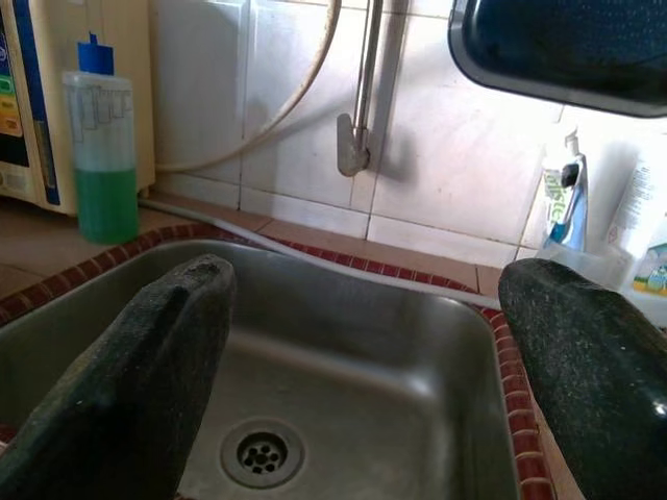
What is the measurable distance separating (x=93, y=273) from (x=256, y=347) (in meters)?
0.223

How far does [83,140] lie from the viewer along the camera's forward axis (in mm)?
402

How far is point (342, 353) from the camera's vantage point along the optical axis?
1.744 feet

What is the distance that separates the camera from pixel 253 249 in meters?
0.513

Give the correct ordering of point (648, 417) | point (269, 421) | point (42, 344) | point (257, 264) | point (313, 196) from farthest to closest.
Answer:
point (313, 196) > point (257, 264) > point (269, 421) > point (42, 344) > point (648, 417)

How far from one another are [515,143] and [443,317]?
0.721 feet

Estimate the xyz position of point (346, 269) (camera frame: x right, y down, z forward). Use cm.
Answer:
(1.4, 3.0, 48.9)

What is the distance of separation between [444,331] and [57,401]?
450mm

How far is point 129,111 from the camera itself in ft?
1.375

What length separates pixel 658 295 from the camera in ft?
1.386

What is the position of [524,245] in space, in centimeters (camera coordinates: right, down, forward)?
(23.9, 0.2, 52.2)

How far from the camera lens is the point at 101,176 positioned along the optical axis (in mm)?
419

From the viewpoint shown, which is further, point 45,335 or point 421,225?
point 421,225

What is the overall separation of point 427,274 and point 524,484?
265 millimetres

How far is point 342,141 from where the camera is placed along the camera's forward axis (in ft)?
1.518

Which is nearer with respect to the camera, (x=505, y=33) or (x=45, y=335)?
(x=45, y=335)

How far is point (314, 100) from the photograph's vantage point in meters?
0.525

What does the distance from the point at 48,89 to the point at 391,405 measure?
49.9 centimetres

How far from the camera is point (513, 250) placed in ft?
1.729

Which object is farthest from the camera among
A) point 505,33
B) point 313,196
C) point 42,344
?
point 313,196

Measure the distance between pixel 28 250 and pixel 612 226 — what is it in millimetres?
616

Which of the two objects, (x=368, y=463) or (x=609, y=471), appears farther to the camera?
(x=368, y=463)

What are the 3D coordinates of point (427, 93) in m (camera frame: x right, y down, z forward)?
(0.110, -0.178, 0.490)
